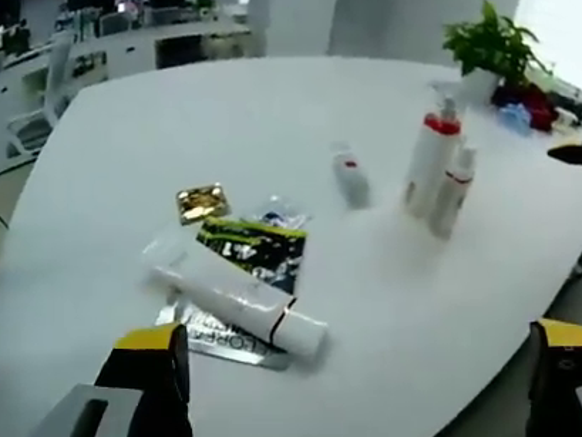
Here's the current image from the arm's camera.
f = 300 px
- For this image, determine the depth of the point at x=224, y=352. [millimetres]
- I'd say 227mm.
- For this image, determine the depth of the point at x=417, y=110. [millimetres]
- I'd say 694mm.
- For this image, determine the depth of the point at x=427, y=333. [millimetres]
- I'd say 238mm.
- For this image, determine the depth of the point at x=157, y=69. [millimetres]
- I'd say 1957mm.
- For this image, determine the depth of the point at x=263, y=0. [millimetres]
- I'd say 2250mm.
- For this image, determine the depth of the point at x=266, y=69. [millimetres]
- I'd say 912mm.
